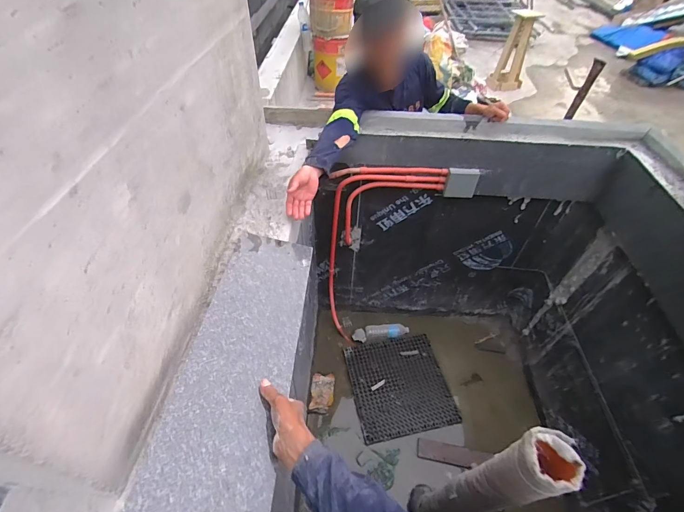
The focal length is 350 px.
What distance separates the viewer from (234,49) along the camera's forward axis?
0.925 metres

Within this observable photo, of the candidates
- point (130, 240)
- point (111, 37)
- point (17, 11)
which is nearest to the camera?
point (17, 11)

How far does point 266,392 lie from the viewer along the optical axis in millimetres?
630

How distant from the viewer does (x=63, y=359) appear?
450 millimetres

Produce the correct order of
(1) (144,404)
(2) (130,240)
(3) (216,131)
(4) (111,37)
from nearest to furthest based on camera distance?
(4) (111,37)
(2) (130,240)
(1) (144,404)
(3) (216,131)

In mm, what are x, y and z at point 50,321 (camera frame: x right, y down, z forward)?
(-349, 79, 426)

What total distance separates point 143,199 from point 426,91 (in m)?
1.278

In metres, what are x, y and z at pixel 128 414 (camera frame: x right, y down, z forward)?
(-0.362, 0.269, 0.604)

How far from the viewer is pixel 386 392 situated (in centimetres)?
182.6

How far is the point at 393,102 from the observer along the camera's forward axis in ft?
4.671

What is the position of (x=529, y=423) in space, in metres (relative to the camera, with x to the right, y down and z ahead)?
(0.928, 0.828, 1.733)

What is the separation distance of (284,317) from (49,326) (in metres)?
0.433

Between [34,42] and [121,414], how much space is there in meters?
0.530

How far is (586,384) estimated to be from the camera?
1.430 m

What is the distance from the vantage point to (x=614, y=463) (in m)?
1.272

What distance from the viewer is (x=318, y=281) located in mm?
1926

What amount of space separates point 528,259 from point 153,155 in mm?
1700

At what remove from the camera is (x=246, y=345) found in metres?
0.713

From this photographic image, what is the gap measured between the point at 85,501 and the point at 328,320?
146.3cm

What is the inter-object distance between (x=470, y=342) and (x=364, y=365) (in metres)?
0.678

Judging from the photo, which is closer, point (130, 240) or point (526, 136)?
point (130, 240)

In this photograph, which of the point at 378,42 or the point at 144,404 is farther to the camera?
the point at 378,42

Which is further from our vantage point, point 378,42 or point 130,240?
point 378,42
